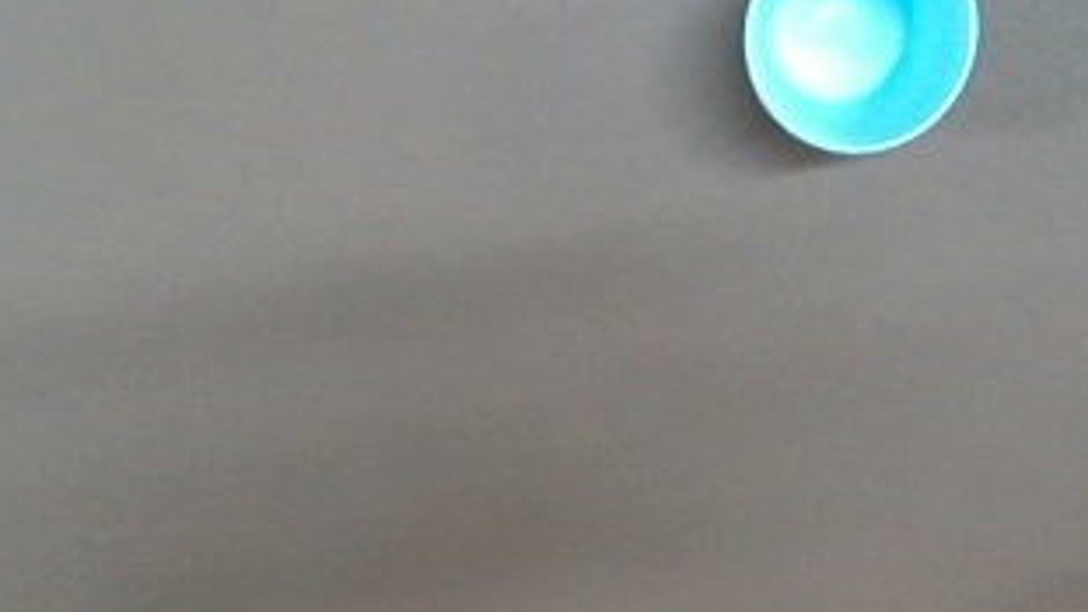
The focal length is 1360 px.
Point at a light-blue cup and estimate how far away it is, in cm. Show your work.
Location: (862, 8)
Edges: (746, 33), (977, 33)
Apparent size = 977 − 746 = 231 px
Real size ≈ 8.4 cm
Depth = focal length × real size / apparent size = 1360 × 8.4 / 231 = 49.5 cm
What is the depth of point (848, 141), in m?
0.508
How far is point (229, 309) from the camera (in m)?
0.567
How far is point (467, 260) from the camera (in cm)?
55.6
